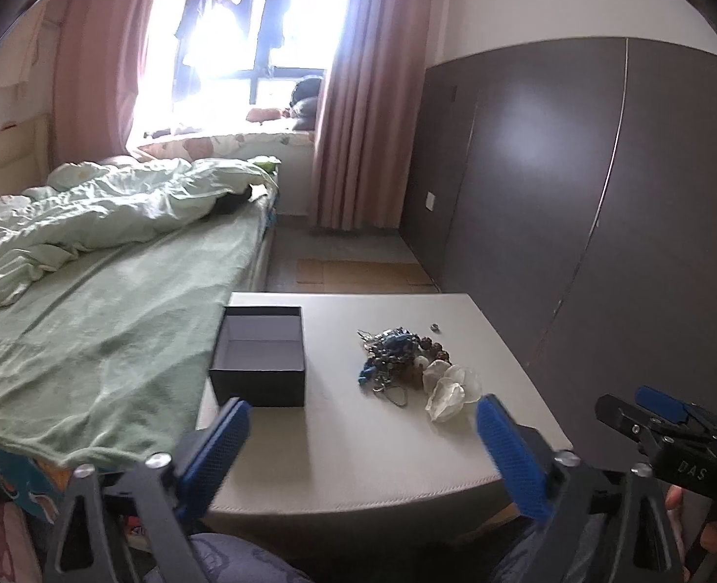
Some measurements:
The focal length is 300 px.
Q1. If you measured straight from the spot at pixel (461, 250) to the spot at pixel (396, 264) with a ruler, what would you get?
A1. 49.0 centimeters

Q2. Distance between the spot at pixel (508, 374) and the spot at pixel (463, 372) please
A2. 8.6 centimeters

Q3. So how far away from us is the spot at pixel (508, 374) in this picture?
A3. 39.3 centimeters

Q4. The spot at pixel (463, 372) is further than the spot at pixel (254, 468) by how much?
A4. 12.7 centimeters

